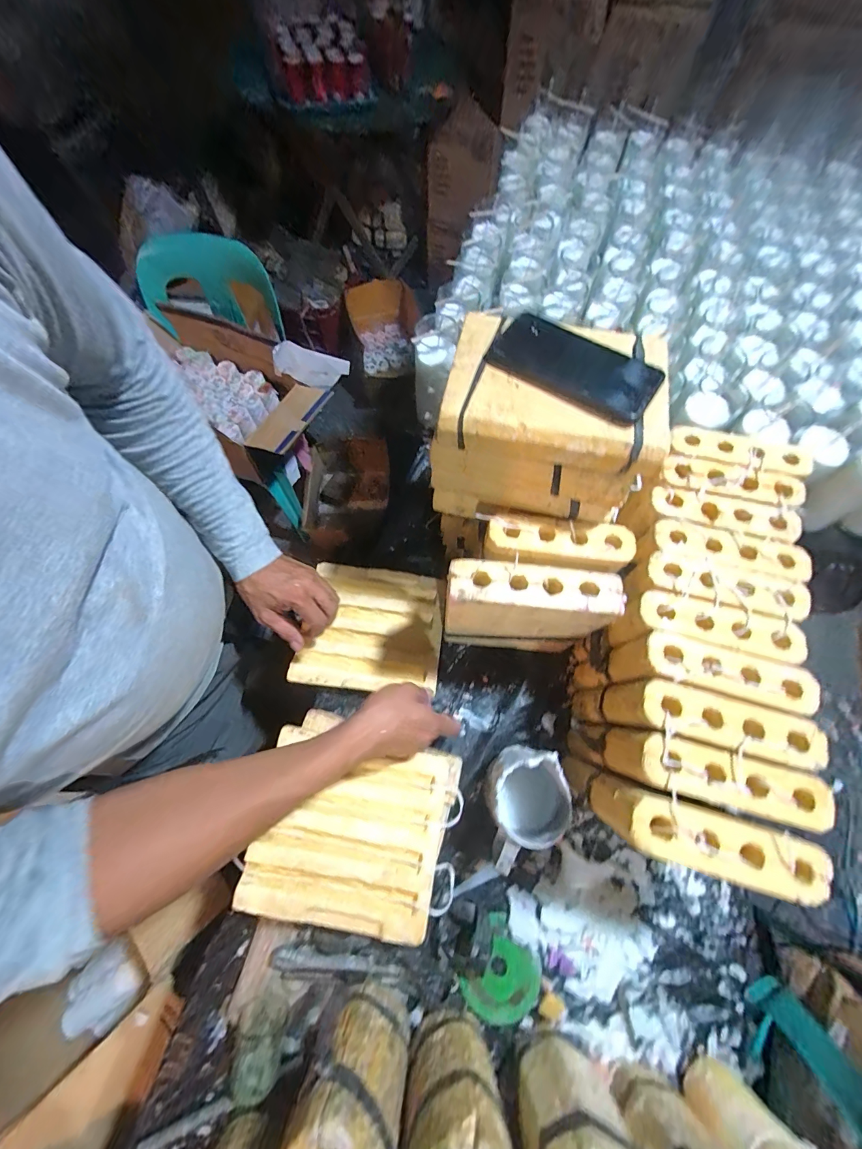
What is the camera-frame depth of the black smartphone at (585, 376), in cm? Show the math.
Edges: (500, 329), (652, 401)
Physical size parallel to the image plane: about 16.2 cm
Apparent size = sqrt((652 - 500)^2 + (401 - 329)^2) = 168 px
Focal length: about 380 px
Depth = focal length * physical size / apparent size = 380 * 16.2 / 168 = 36.6 cm
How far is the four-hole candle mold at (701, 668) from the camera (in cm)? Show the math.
Edges: (609, 653), (819, 692)
Physical size parallel to the image plane: about 23.2 cm
Apparent size = sqrt((819 - 609)^2 + (692 - 653)^2) = 214 px
Depth = focal length * physical size / apparent size = 380 * 23.2 / 214 = 41.2 cm
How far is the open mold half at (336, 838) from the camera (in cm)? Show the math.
Edges: (430, 749), (384, 943)
Physical size parallel to the image plane: about 23.4 cm
Apparent size = sqrt((430 - 384)^2 + (943 - 749)^2) = 199 px
Depth = focal length * physical size / apparent size = 380 * 23.4 / 199 = 44.7 cm
